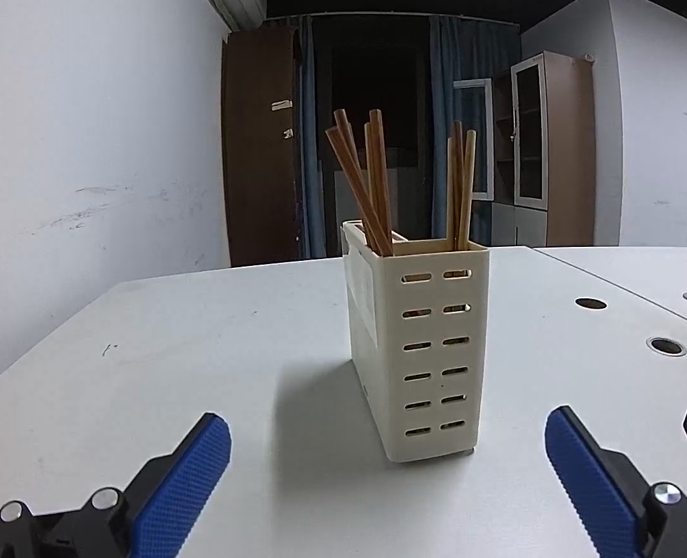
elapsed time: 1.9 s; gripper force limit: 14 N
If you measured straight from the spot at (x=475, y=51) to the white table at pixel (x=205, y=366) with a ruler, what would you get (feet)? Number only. 11.8
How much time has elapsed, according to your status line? 1.9 s
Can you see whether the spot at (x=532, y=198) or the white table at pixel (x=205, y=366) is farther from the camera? spot at (x=532, y=198)
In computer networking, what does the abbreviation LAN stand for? Local area network
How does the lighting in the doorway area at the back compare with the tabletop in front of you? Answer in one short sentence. The doorway area at the back is dark, while the tabletop is brightly lit.
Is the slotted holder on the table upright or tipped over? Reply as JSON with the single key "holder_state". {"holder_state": "upright"}
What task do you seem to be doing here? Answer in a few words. Reaching for the chopstick holder
